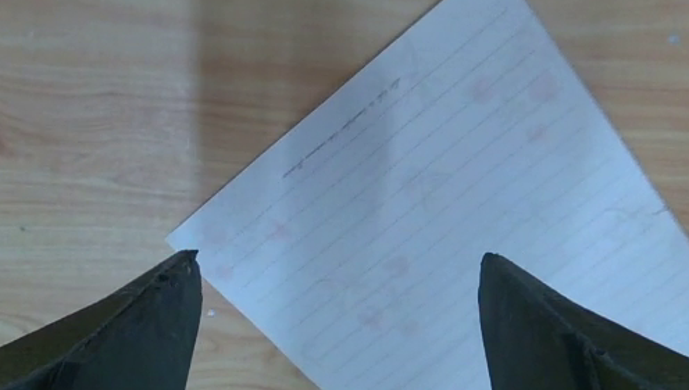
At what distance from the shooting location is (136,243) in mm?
204

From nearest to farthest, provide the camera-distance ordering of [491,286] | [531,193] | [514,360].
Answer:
[514,360] < [491,286] < [531,193]

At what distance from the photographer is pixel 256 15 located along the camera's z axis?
18.2 centimetres

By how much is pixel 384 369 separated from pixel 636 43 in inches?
5.72

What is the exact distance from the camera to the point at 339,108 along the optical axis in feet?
0.636

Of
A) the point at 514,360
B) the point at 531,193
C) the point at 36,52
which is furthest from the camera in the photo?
the point at 531,193

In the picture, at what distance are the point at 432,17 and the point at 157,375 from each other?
13.1cm

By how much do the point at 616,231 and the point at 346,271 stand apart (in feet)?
0.323

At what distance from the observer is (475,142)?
0.661 ft

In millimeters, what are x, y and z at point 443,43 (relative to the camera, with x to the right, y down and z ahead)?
(31, -48, 189)

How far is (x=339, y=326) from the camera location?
8.70 inches

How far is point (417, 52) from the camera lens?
18.9cm

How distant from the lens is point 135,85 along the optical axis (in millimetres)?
186

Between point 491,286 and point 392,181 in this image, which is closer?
point 491,286

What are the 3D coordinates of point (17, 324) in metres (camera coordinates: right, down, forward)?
(-0.115, 0.046, 0.210)

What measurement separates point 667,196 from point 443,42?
101 mm

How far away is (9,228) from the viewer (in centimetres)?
19.9

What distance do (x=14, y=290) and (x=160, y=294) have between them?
4.87 inches

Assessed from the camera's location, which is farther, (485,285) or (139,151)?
(139,151)

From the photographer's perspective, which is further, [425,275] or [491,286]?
[425,275]

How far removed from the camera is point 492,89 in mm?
195

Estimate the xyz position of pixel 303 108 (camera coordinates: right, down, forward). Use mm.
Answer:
(-13, -28, 193)

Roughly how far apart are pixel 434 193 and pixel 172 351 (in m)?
0.112
